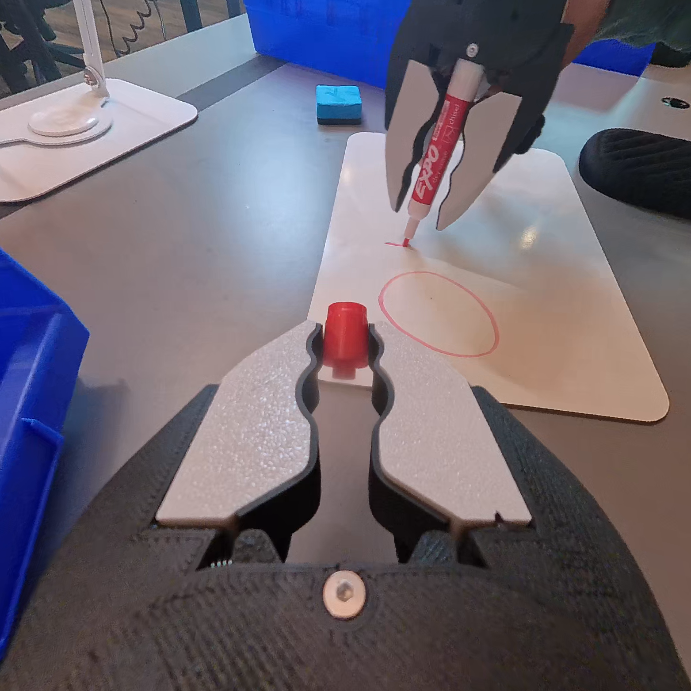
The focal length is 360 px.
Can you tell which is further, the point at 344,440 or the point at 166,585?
the point at 344,440

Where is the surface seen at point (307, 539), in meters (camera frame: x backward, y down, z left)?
(-0.168, 0.093, 0.018)

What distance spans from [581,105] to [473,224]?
332 mm

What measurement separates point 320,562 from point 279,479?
0.119 metres

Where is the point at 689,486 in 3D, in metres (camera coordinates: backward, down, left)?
(-0.190, 0.076, -0.185)

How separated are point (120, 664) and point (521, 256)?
1.055ft

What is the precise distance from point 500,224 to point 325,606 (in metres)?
0.332

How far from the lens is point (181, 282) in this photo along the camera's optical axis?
0.851ft

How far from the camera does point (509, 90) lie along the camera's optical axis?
0.676ft

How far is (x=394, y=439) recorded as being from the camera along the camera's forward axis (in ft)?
0.259

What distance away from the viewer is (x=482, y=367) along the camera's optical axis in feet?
0.747

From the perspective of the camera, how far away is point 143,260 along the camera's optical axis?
0.271 metres

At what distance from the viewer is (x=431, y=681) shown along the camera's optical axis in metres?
0.042

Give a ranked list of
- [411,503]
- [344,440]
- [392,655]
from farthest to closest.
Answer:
[344,440] > [411,503] > [392,655]

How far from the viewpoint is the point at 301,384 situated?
95 mm

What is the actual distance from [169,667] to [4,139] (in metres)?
0.485

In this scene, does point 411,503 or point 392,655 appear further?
point 411,503

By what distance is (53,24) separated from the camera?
254.8 centimetres

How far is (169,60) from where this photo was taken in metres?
0.500

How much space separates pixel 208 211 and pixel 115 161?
127 millimetres

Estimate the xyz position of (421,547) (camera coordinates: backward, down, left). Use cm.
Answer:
(-5.8, 3.3, -1.3)

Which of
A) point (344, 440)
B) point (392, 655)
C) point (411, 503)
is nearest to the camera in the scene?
point (392, 655)
